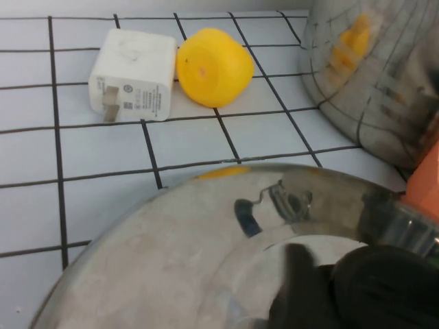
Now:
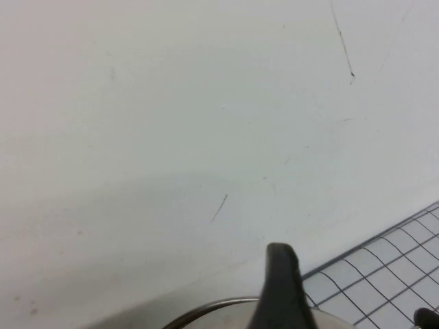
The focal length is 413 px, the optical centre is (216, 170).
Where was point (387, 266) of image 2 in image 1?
out of view
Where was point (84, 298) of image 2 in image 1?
out of view
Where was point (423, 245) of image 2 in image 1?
out of view
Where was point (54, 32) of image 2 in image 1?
out of view
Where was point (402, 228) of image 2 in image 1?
out of view
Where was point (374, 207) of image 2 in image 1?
out of view
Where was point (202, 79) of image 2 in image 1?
out of view
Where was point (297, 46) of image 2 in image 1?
out of view
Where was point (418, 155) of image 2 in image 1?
out of view
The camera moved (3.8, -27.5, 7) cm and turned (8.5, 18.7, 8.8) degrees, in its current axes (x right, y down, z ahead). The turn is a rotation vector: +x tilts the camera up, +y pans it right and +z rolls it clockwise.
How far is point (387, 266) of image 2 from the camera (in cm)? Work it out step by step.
Match in image 1: out of view, so can't triangulate
Estimated depth: about 52.4 cm
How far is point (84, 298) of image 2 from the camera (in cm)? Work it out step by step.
Match in image 1: out of view, so can't triangulate
Estimated depth: about 28.0 cm
